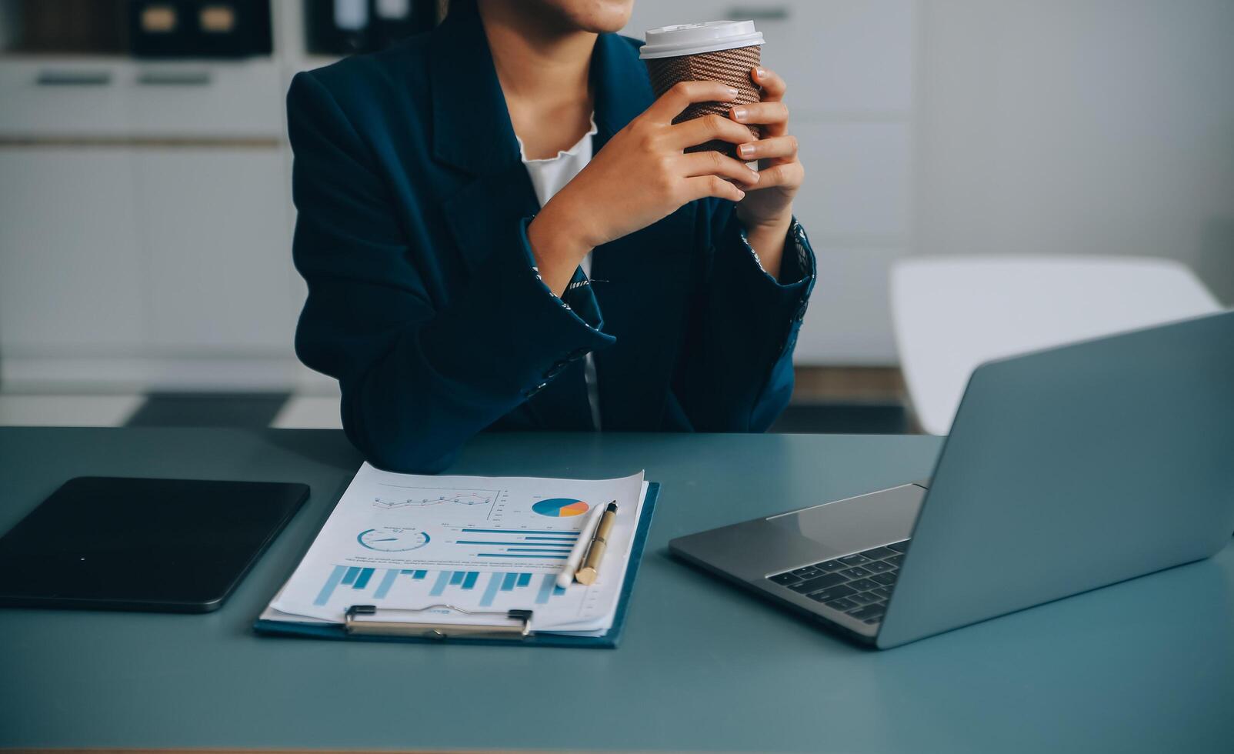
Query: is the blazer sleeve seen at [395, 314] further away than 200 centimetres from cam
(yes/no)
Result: no
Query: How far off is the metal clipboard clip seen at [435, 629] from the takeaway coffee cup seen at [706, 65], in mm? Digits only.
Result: 442
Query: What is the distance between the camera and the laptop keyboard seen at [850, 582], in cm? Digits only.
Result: 117.1
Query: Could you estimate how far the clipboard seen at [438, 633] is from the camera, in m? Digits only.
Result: 1.112
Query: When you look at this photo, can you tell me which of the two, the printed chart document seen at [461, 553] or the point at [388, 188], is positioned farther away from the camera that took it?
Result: point at [388, 188]
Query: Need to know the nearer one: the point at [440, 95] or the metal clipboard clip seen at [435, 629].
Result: metal clipboard clip seen at [435, 629]
